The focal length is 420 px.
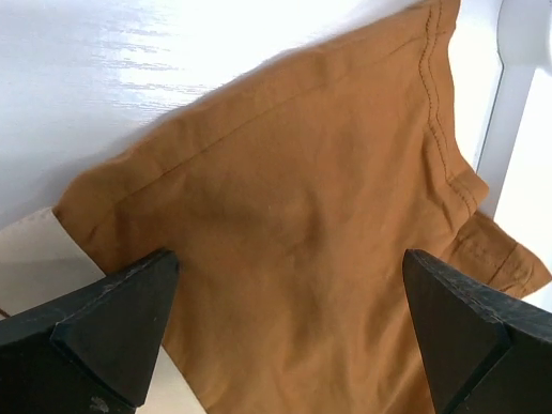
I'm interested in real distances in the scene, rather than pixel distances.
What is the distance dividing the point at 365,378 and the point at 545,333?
163 mm

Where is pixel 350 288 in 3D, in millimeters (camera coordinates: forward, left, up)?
(198, -36, -39)

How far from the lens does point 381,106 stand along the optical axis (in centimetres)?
18.0

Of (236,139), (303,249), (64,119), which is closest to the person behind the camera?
(64,119)

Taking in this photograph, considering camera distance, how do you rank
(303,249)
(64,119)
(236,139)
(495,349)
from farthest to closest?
(303,249)
(236,139)
(64,119)
(495,349)

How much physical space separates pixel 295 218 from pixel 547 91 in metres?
0.160

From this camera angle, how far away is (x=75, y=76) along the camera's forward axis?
0.408 ft

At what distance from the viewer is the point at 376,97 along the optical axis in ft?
0.581

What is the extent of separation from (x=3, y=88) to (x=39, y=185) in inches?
1.10

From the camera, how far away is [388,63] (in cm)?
17.5

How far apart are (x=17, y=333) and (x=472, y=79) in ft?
0.720

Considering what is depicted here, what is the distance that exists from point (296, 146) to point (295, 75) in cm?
2.6

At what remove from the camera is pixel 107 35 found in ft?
0.412

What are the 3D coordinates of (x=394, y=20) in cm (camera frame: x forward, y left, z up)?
(17.1, -4.9, 7.8)

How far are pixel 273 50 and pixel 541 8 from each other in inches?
5.57

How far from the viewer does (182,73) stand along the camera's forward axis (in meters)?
0.139

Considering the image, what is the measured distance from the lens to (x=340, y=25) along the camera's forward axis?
164 mm

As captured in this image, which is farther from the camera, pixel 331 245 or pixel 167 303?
pixel 331 245

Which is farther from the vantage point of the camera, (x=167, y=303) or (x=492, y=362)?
(x=167, y=303)

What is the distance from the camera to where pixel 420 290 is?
0.125 m

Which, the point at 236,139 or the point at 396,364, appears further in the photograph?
the point at 396,364

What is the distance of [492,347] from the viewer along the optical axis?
0.253 ft

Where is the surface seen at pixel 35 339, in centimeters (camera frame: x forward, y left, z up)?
(7.6, 4.2, -2.3)
